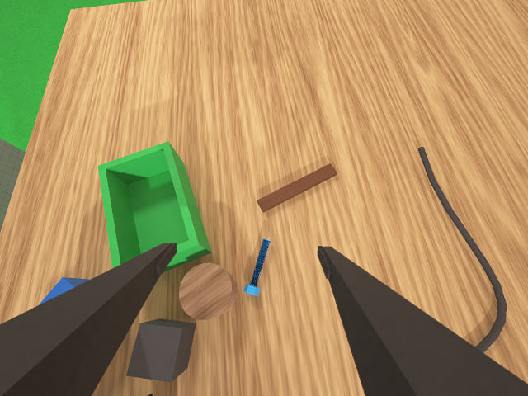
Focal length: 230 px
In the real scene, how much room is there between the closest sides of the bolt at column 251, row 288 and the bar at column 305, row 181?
About 2.2 centimeters
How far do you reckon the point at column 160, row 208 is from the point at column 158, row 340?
About 9.4 centimeters
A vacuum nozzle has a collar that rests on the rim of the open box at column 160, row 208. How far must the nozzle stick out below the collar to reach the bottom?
About 2.8 centimeters
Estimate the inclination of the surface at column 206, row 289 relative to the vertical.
About 90°
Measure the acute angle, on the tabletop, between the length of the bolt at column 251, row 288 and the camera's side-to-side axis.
About 73°
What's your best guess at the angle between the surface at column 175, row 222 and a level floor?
About 0°
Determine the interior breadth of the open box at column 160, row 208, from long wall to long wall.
About 4.4 centimeters
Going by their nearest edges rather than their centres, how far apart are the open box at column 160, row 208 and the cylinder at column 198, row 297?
About 0.9 centimeters
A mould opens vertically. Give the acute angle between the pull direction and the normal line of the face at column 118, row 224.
About 89°
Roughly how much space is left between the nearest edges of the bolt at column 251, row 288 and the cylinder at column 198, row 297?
About 0.5 centimeters
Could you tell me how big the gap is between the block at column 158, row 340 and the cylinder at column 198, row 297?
About 0.7 centimeters
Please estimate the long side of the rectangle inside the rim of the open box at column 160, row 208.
About 7.5 centimeters
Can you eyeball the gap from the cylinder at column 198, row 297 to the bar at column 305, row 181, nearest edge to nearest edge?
About 5.1 centimeters
